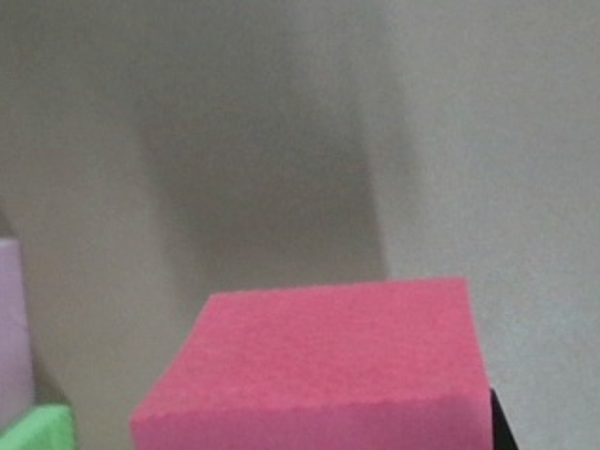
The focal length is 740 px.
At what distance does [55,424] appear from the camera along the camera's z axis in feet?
0.875

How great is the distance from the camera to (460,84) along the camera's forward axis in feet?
0.825

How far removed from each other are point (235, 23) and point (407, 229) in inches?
3.73

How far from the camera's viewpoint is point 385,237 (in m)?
0.260

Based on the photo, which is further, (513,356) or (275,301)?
(513,356)

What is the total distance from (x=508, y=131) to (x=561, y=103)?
0.071 ft

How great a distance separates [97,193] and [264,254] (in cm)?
6.2

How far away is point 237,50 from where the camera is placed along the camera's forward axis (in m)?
0.257

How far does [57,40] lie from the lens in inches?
10.32

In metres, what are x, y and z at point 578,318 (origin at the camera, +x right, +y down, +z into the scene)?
(0.100, 0.034, 0.258)

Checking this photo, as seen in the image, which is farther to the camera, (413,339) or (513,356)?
(513,356)

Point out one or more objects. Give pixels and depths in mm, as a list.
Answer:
- red cube [317, 422]: 121 mm

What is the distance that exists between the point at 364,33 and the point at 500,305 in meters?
0.108

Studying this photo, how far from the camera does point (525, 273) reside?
25.8 centimetres

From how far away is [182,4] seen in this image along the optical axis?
0.257m

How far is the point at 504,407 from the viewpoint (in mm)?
264

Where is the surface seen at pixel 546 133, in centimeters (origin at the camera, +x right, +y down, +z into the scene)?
(8.7, -3.2, 25.1)

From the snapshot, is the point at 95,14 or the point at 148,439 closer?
the point at 148,439
